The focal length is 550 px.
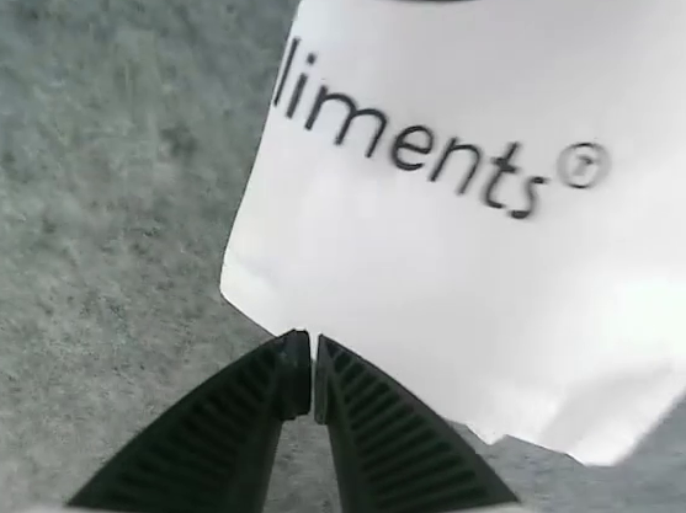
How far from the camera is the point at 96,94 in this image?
162mm

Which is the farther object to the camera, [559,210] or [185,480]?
[559,210]

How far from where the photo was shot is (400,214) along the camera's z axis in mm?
156

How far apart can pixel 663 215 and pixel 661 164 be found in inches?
0.57

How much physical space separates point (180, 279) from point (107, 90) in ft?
0.21

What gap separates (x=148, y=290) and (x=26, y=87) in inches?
2.87

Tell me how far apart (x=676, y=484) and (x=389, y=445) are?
0.641ft

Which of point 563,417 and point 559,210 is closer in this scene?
point 559,210

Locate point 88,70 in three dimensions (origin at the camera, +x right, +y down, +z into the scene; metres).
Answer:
(-0.072, -0.053, 0.159)

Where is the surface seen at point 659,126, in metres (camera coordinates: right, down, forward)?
(0.079, -0.033, 0.138)

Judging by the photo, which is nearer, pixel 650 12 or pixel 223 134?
pixel 650 12

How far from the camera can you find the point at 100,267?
191mm

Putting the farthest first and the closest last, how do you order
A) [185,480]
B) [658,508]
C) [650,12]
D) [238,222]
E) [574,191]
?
[658,508] > [238,222] > [574,191] > [650,12] > [185,480]

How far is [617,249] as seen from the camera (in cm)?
15.4

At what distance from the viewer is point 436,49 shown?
0.14 meters

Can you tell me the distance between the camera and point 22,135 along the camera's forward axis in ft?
0.56

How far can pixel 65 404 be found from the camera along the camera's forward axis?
8.72 inches

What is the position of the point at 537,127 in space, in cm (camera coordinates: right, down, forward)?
(5.0, -3.3, 14.1)

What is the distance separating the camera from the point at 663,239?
15.1 centimetres

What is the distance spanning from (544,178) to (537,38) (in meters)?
0.04

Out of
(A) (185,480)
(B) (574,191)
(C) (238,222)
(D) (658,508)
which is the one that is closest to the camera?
(A) (185,480)

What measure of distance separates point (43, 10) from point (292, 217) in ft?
0.28

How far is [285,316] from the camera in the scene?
0.17 metres
